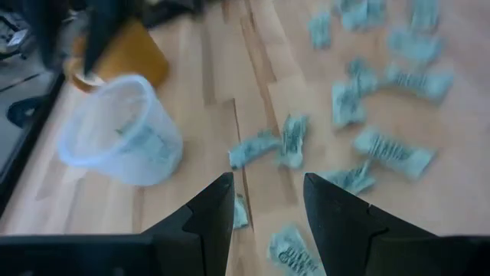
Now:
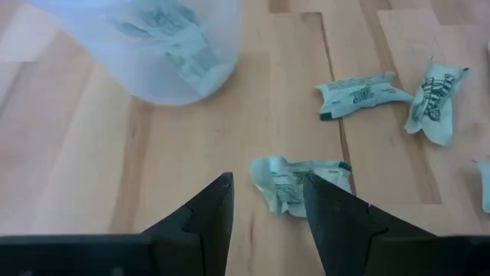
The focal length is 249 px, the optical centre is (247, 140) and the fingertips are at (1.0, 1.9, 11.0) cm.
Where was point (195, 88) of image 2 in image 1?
[163, 170]
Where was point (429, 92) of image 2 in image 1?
[287, 136]
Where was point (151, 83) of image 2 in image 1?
[140, 173]
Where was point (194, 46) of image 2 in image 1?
[156, 146]
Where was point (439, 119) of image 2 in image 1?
[297, 151]
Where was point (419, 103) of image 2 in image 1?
[283, 145]
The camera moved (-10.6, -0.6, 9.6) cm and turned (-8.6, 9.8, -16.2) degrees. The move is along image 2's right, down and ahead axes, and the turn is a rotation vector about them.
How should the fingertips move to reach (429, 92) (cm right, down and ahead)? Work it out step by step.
Same point in image 1: (287, 136)
Lens distortion: small
With the camera's turn undone = (287, 136) rotated by (8.6, -9.8, 16.2) degrees = (250, 104)
Parallax in x = 250 − 429 = -179 px
Pixels from centre = 250 − 247 = 3 px
Depth = (focal length × move right − pixels from centre × move ahead) ÷ parallax = (249 × (-10.6) − 3 × 9.6) ÷ (-179) = (-2639.4 − 28.8) ÷ (-179) = -2668.2 ÷ (-179) = 14.9 cm
Right of the camera ≈ 11.1 cm
Down from the camera ≈ -2.9 cm
From the fingertips = (right, down, depth) − fingertips = (11.1, -2.9, 14.9) − (1.0, 1.9, 11.0) = (10.1, -4.8, 3.9) cm
Is that point where the fingertips would close? no
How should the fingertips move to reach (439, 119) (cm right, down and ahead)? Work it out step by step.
Same point in image 1: (297, 151)
Lens distortion: small
With the camera's turn undone = (297, 151) rotated by (8.6, -9.8, 16.2) degrees = (255, 121)
Parallax in x = 255 − 439 = -184 px
Pixels from centre = 255 − 247 = 8 px
Depth = (focal length × move right − pixels from centre × move ahead) ÷ parallax = (249 × (-10.6) − 8 × 9.6) ÷ (-184) = (-2639.4 − 76.8) ÷ (-184) = -2716.2 ÷ (-184) = 14.8 cm
Right of the camera ≈ 11.6 cm
Down from the camera ≈ -1.2 cm
From the fingertips = (right, down, depth) − fingertips = (11.6, -1.2, 14.8) − (1.0, 1.9, 11.0) = (10.6, -3.1, 3.8) cm
Is that point where the fingertips would close? no
